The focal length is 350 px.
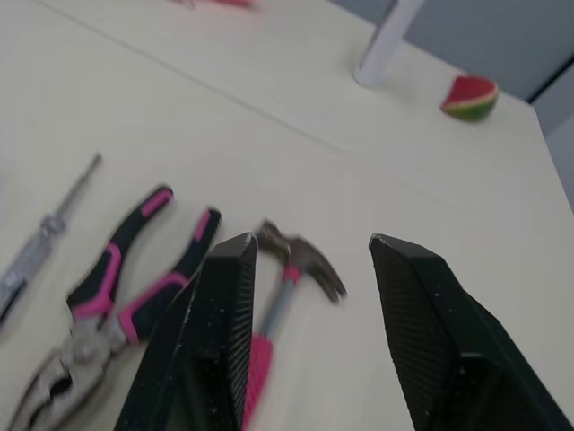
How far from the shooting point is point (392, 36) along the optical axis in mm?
410

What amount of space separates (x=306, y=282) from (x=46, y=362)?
15.0cm

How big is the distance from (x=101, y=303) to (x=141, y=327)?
2.4cm

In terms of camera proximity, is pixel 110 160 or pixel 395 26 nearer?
pixel 110 160

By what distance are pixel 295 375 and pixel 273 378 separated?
0.014 metres

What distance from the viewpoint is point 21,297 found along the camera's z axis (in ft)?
0.588

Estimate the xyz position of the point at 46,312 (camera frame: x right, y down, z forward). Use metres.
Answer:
(-0.125, 0.049, 0.180)

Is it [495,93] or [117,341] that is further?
[495,93]

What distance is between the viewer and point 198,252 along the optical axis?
0.702 ft

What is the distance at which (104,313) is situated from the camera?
0.582ft

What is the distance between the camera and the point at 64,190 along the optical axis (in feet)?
0.738

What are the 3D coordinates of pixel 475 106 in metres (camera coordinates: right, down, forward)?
(0.254, -0.151, 0.463)

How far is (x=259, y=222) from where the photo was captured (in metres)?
0.262

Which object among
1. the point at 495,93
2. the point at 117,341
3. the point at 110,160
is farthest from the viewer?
the point at 495,93

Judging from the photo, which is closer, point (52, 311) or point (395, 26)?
point (52, 311)

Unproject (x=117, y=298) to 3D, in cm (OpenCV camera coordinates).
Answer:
(-9.5, 4.5, 19.5)

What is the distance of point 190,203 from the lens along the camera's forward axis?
0.823ft

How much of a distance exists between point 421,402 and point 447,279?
1.02 inches

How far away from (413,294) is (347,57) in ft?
1.654

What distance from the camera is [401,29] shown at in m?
0.408

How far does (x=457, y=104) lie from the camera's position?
18.45 inches

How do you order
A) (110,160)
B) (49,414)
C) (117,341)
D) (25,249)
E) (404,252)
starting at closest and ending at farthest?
1. (404,252)
2. (49,414)
3. (117,341)
4. (25,249)
5. (110,160)

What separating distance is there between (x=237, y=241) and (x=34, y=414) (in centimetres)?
13.2
